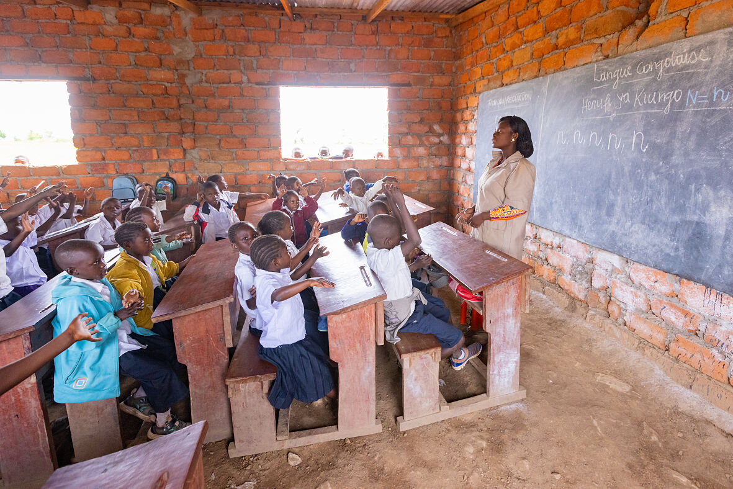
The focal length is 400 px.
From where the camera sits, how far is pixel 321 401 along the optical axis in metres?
2.33

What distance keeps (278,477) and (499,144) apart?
2.20m

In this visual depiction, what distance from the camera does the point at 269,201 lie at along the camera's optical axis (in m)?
4.54

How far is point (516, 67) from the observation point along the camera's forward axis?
12.7 feet

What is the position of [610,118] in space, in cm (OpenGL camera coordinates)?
(169, 87, -277)

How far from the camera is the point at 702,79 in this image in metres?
2.13

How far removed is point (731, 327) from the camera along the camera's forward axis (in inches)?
82.3

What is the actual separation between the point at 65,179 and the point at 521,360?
524cm

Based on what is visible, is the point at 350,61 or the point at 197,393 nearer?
the point at 197,393

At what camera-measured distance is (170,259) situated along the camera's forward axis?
12.8ft

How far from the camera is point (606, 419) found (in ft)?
6.89

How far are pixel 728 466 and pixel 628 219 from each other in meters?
1.47

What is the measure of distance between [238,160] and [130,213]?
2416 mm

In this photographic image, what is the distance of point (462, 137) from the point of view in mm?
5133

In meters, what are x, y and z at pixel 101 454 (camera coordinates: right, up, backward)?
(-1.25, -0.99, -1.88)

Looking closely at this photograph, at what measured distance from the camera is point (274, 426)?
6.40 feet

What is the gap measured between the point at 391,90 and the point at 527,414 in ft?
13.8

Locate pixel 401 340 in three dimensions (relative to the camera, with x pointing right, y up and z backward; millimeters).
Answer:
(183, -505, -2107)

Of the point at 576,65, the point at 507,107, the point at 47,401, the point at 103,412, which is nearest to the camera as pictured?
the point at 103,412

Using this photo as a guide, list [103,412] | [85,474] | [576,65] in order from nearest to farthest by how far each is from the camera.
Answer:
[85,474]
[103,412]
[576,65]

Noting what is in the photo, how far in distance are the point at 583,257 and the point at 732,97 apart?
4.69 feet

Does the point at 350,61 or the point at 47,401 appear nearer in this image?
the point at 47,401

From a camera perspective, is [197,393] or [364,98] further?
[364,98]
